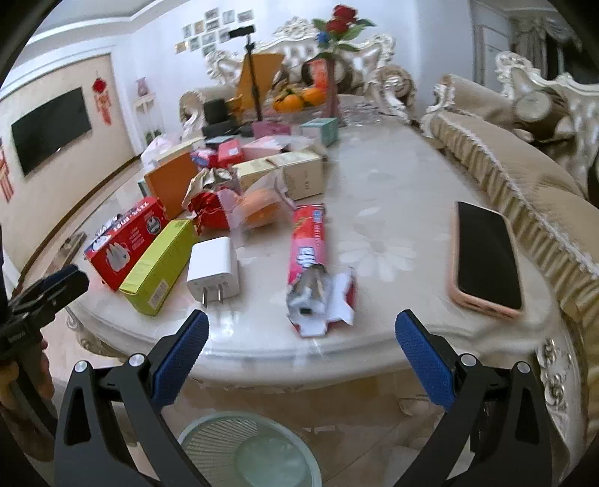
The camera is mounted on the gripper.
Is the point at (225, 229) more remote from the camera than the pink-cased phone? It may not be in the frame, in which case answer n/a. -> yes
